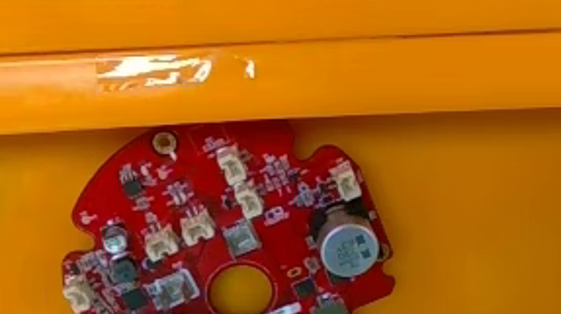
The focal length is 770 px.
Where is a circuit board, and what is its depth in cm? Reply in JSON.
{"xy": [161, 227], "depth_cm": 21.3}
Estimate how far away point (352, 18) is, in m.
0.151
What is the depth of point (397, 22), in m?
0.152
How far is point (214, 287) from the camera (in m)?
0.229
